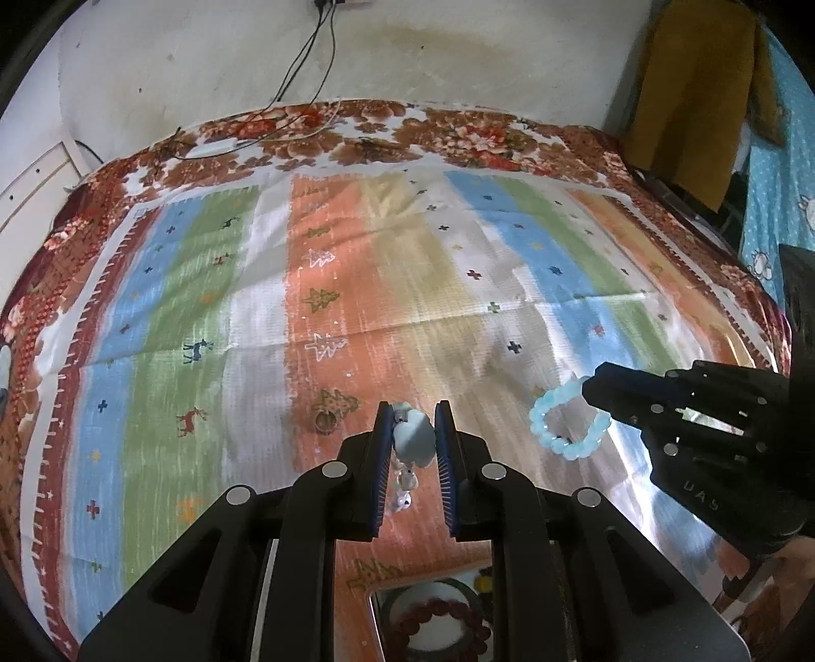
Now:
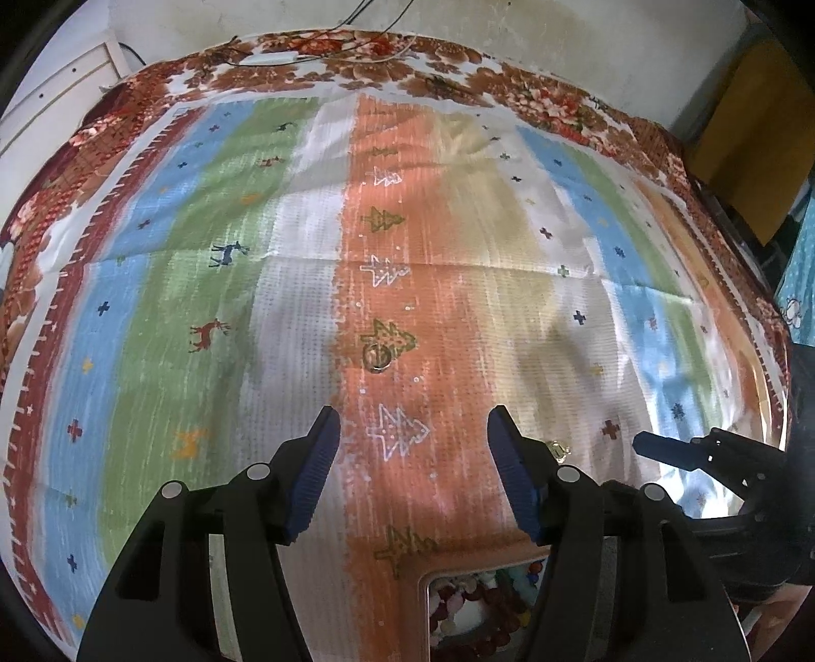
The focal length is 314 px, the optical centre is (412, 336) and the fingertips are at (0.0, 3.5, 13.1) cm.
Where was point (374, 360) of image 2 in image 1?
[323, 424]
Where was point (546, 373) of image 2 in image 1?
[484, 407]
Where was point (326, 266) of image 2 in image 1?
[277, 350]
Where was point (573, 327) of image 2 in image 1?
[508, 358]
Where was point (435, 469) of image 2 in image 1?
[388, 507]
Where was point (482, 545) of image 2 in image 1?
[444, 566]
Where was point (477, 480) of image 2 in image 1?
[427, 512]
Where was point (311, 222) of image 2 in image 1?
[261, 313]
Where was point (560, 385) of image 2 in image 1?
[500, 415]
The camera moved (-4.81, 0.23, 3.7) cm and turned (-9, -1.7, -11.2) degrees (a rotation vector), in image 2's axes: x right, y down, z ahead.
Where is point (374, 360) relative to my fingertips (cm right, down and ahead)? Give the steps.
Same point in image 1: (323, 424)
Lens distortion: too large to triangulate
Depth: about 21.9 cm
Right of the camera = (x - centre x) * depth / focal length = (374 - 412) * 21.9 / 314 = -2.7 cm
Down from the camera = (y - centre y) * depth / focal length = (360 - 336) * 21.9 / 314 = 1.7 cm
From the fingertips = (right, down, depth) - fingertips = (-2.7, 1.7, 21.9) - (0.0, 3.5, 13.1) = (-2.7, -1.8, 8.8) cm
Would the fingertips close on that exact spot? no
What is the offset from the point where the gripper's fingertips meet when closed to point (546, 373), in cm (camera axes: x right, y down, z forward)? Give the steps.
Same point in image 1: (484, 407)
Lens distortion: too large to triangulate
Depth: about 24.5 cm
Right of the camera: about 11.2 cm
Down from the camera: about 3.1 cm
From the fingertips = (right, down, depth) - fingertips = (11.2, 3.1, 24.5) - (0.0, 3.5, 13.1) = (11.2, -0.4, 11.4) cm
Would the fingertips close on that exact spot? no
